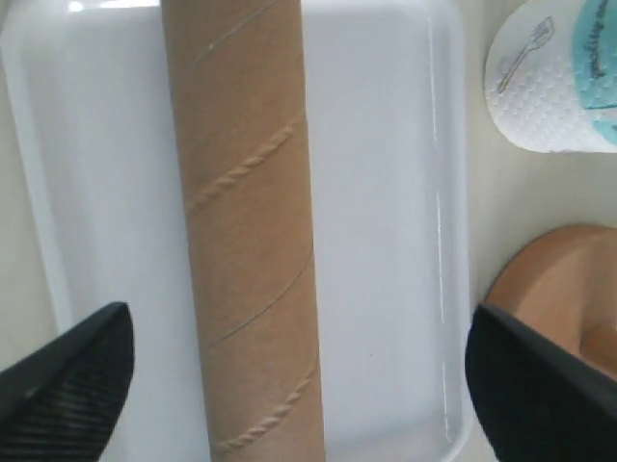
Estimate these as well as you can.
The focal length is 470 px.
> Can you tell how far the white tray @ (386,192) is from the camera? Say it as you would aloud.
Twenty-four centimetres
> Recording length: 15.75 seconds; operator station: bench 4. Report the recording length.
The recording length is 15.75 seconds.
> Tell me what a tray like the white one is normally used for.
It is normally used for holding or carrying things.
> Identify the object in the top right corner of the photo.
It looks like a roll of white paper towel with a teal and grey print.
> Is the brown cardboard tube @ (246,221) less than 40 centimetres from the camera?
Yes
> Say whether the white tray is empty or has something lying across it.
The white tray has a brown tube lying across it.
